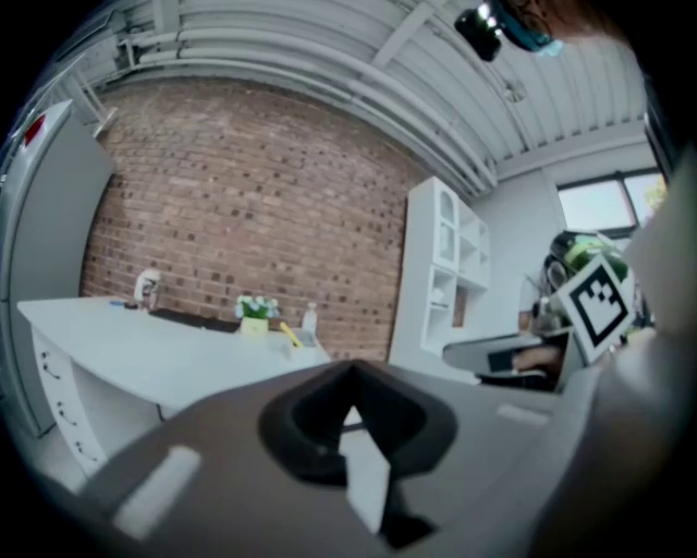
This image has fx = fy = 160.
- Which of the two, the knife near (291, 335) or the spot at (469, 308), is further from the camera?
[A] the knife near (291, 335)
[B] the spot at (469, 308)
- [B]
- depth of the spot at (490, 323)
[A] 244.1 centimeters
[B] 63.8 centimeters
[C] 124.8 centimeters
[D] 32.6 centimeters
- [C]
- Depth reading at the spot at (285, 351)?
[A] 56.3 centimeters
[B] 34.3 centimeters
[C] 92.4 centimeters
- [A]
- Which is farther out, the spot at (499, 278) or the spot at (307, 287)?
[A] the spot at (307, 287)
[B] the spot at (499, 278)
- [B]
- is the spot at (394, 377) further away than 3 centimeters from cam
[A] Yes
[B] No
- [A]
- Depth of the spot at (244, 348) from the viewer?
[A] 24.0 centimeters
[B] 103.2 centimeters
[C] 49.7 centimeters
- [C]
